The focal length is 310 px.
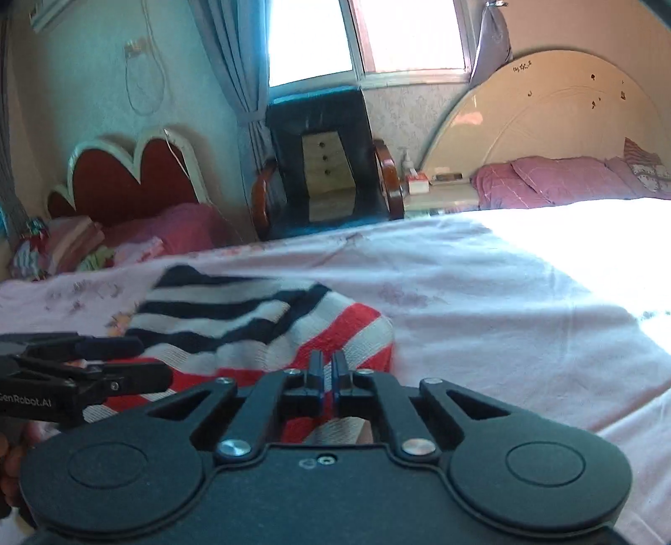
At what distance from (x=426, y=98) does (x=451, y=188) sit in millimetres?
463

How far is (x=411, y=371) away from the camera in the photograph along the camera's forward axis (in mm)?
204

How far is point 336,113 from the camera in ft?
4.057

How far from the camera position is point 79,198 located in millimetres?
1543

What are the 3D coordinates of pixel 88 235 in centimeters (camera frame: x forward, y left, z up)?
(138.9, 140.2, 28.7)

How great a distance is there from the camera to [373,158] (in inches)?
51.99

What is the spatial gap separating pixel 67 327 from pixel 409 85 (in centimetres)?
155.6

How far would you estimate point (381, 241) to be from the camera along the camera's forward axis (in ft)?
1.085

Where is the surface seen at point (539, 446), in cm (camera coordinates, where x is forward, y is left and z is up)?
(4.8, -4.5, -3.4)

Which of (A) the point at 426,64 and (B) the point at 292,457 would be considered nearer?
(B) the point at 292,457

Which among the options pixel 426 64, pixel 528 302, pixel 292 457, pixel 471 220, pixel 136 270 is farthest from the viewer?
pixel 426 64

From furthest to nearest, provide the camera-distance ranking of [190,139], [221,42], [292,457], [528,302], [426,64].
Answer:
[190,139], [426,64], [221,42], [528,302], [292,457]

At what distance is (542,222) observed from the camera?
311 mm

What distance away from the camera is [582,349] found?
0.573 feet

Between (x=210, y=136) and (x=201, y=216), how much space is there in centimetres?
43.8

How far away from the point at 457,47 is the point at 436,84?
9.70 inches

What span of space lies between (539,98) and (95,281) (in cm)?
183.8

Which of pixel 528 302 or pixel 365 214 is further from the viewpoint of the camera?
pixel 365 214

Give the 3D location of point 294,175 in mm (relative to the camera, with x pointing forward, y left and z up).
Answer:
(1370, 163, 507)

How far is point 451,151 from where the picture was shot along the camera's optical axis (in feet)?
4.446

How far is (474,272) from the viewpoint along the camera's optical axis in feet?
0.877

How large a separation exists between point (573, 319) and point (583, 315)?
0.012m

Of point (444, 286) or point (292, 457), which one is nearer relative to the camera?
point (292, 457)
